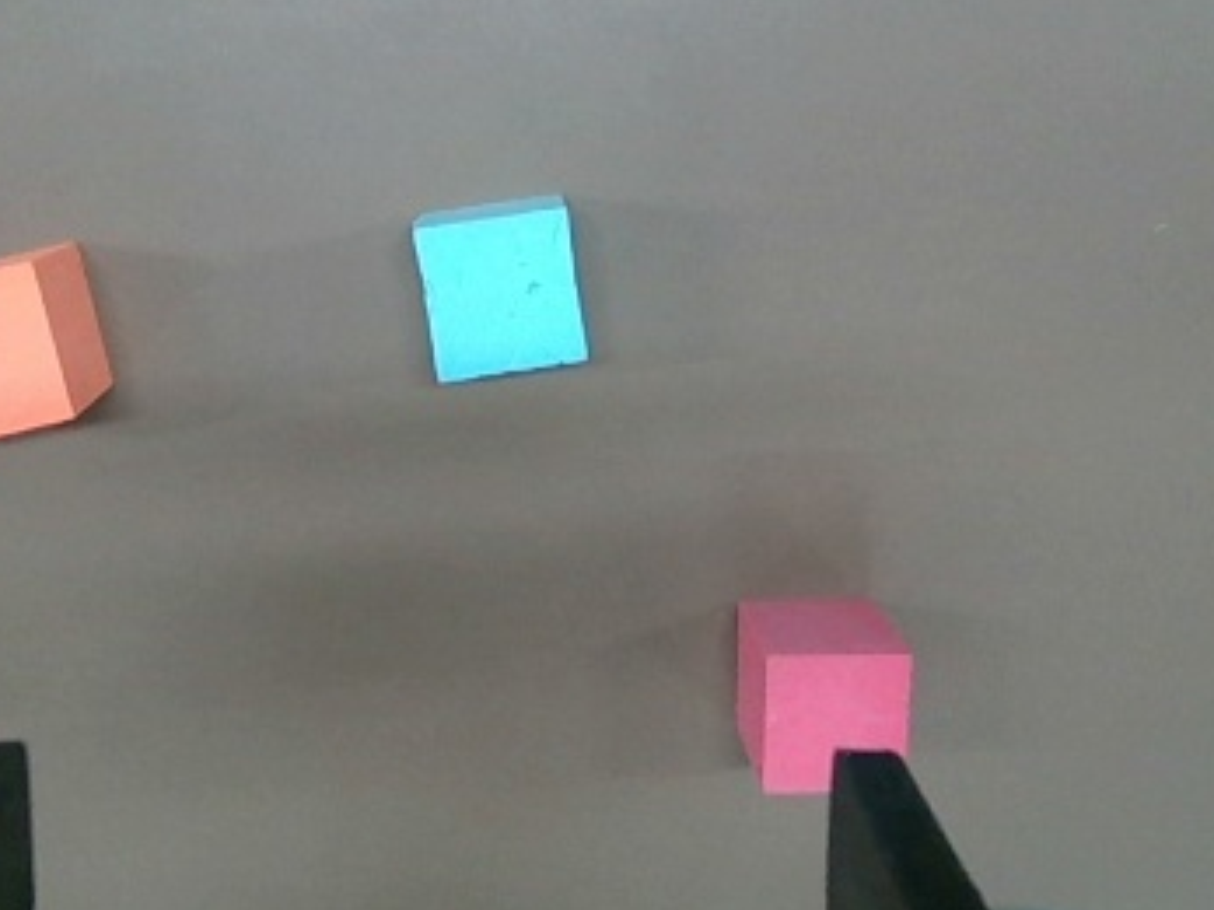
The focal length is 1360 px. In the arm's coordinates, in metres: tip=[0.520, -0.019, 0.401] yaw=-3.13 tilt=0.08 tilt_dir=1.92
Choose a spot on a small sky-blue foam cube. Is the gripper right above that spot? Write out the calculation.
Small sky-blue foam cube: pixel (498, 278)
Spot straight below the gripper: (470, 289)
Offset right in the picture ≈ 0.011 m
Offset up in the picture ≈ 0.004 m
Picture right, in the arm's axes = (cos(yaw), sin(yaw)) = (cos(-3.13), sin(-3.13)) = (-1.000, -0.012)
Picture up, in the arm's axes = (-sin(yaw), cos(yaw)) = (0.012, -1.000)
Move = offset right · picture right + offset up · picture up = 0.011 · (-1.000, -0.012) + 0.004 · (0.012, -1.000) = (-0.011, -0.004) m
New position = tip + move = (0.520, -0.019) + (-0.011, -0.004) = (0.509, -0.023) m
Distance to move = √((-0.011)² + (-0.004)²) = 0.012 m
Lined up (within 0.02 m)? 0.012 < 0.02, so yes
